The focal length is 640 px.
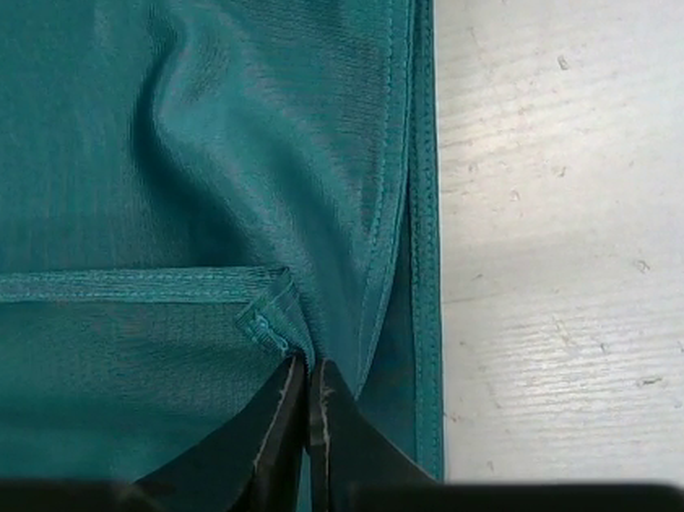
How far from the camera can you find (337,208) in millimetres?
193

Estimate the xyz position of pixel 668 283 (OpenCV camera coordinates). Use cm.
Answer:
(10.0, 0.9, 19.5)

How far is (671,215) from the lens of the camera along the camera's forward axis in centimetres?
19.4

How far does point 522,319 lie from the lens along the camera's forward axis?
0.204m

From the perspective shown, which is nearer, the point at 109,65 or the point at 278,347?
the point at 278,347

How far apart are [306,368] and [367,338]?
5.8 cm

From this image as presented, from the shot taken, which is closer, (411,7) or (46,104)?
(411,7)

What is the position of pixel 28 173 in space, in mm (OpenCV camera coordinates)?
(-114, -30, 231)

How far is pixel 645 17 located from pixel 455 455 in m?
0.148

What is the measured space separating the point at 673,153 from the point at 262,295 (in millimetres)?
129

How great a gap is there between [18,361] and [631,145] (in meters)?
0.214

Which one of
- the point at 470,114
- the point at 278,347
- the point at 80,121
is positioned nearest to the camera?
the point at 278,347

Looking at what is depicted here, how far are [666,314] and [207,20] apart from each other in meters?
0.173

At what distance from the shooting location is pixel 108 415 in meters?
0.219

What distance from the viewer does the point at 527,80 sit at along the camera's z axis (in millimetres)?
200

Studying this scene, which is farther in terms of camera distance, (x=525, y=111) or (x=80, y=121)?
(x=80, y=121)

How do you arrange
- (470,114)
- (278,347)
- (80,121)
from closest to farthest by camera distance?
(278,347) → (470,114) → (80,121)

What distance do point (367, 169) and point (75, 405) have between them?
0.131m

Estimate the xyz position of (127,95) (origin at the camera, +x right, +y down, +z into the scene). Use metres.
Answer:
(-0.074, -0.055, 0.221)

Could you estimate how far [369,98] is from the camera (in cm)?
20.0

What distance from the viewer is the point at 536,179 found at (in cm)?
20.1

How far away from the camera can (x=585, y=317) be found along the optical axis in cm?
20.1

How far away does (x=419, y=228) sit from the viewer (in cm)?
20.1
